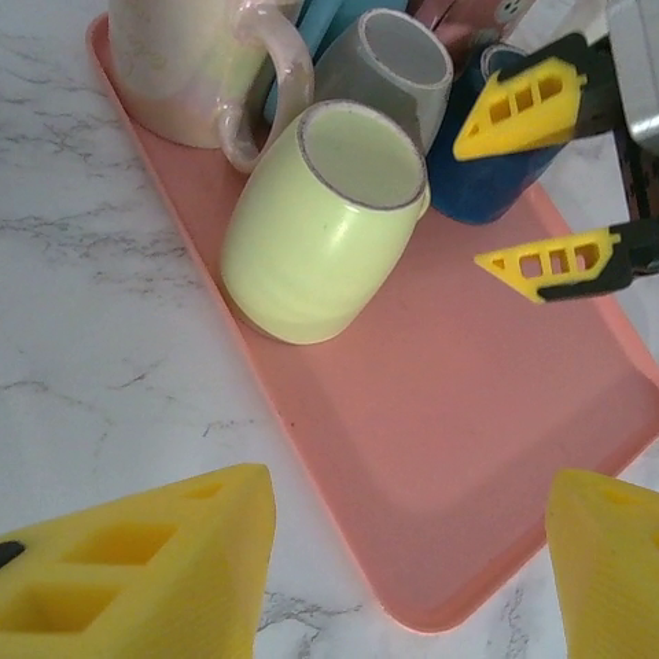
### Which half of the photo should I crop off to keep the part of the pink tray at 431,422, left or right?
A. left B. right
A. left

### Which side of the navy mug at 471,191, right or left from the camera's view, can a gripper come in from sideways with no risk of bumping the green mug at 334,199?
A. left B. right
B. right

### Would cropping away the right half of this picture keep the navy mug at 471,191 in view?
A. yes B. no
B. no

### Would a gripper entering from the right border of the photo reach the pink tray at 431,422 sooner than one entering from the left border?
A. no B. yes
B. yes

